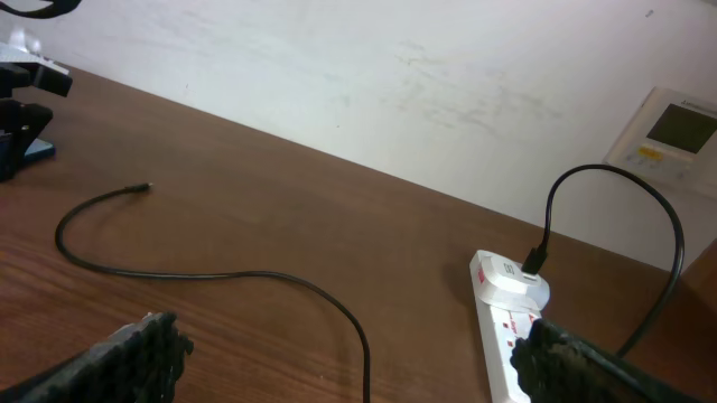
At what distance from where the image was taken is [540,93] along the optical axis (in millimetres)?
539

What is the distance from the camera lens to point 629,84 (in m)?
0.516

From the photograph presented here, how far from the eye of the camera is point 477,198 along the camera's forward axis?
2.068 feet

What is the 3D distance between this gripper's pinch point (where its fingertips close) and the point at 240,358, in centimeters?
20.6

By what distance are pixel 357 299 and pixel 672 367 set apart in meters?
0.376

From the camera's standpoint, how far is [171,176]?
0.436m

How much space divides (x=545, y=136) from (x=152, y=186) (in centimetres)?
55.5

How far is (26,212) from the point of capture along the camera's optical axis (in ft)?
1.055

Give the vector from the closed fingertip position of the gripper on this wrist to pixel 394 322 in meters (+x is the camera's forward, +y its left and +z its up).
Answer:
(0.245, -0.037, -0.080)

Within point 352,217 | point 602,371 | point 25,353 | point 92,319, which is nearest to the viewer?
point 602,371

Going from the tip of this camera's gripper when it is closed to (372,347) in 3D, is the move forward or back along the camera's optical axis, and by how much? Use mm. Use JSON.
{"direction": "forward", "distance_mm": 213}

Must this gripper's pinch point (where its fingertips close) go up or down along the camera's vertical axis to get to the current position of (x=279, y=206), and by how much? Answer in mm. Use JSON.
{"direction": "up", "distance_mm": 27}

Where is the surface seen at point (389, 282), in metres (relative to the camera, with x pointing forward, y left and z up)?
(0.387, -0.036, -0.088)

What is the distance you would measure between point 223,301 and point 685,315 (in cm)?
63.3

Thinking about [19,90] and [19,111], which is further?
[19,90]

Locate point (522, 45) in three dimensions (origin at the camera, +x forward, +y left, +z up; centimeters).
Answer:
(51.3, -23.8, 22.0)

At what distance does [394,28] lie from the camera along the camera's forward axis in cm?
52.8

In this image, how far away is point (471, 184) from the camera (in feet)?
2.035

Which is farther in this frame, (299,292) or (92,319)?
(299,292)

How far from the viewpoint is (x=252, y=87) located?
60.0 cm

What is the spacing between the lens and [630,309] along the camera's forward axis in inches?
19.33

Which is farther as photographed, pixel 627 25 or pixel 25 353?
pixel 627 25

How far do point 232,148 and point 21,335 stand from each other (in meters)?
0.356

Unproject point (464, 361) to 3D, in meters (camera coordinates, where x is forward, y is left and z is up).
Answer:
(0.325, -0.098, -0.144)

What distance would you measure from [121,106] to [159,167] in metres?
0.191

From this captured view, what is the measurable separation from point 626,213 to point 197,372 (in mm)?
676

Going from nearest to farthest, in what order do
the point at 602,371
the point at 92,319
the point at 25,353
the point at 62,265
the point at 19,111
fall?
the point at 602,371 → the point at 25,353 → the point at 92,319 → the point at 62,265 → the point at 19,111
